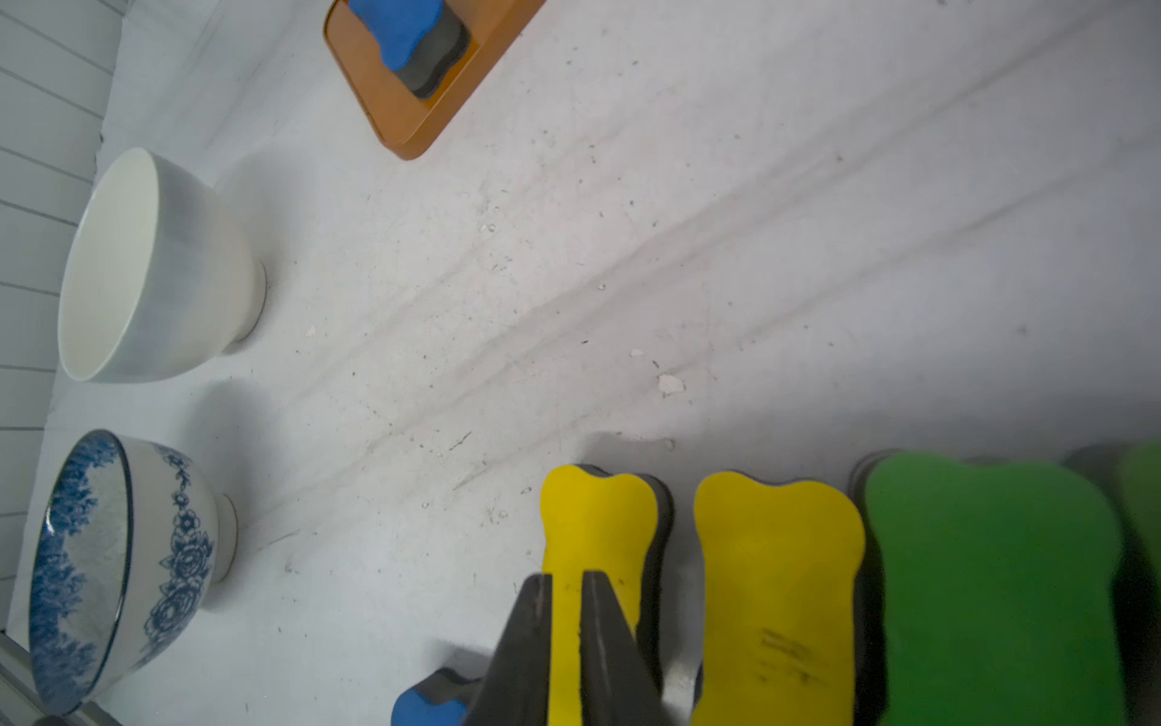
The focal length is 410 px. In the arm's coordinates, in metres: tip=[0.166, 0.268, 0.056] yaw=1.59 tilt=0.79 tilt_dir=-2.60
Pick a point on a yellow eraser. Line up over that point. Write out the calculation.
Yellow eraser: pixel (594, 521)
Spot straight below the gripper: (604, 570)
Error right in the image ~ -0.003 m
Error up in the image ~ 0.012 m
Image right, in the arm's axes = (cos(yaw), sin(yaw)) = (cos(1.59), sin(1.59)) = (-0.019, 1.000)
Image up, in the arm's axes = (-sin(yaw), cos(yaw)) = (-1.000, -0.019)
Move = error right * image right + error up * image up = -0.003 * (-0.019, 1.000) + 0.012 * (-1.000, -0.019) = (-0.012, -0.003) m
Goal = tip + move = (0.166, 0.268) + (-0.012, -0.003) = (0.154, 0.265) m
Distance to move = sqrt((-0.012)**2 + (-0.003)**2) = 0.012 m
Already lined up (within 0.02 m)? 0.012 < 0.02, so yes
